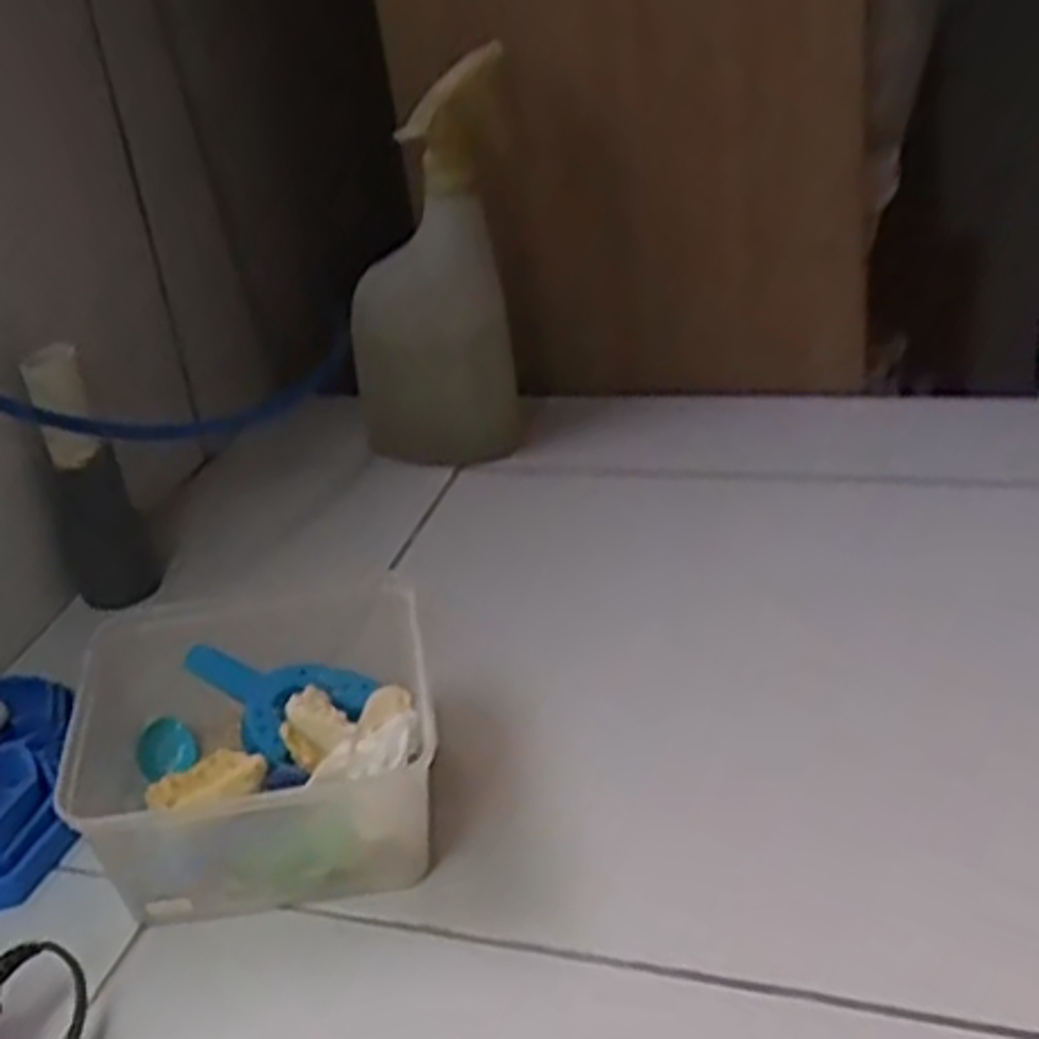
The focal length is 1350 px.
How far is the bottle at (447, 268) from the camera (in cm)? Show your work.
Edge pixels: (455, 64), (476, 464)
True size ≈ 25.6 cm
Size in pixels = √((476 − 455)² + (464 − 64)²) = 401 px
Distance from the camera = focal length × true size / size in pixels = 1350 × 25.6 / 401 = 86.2 cm
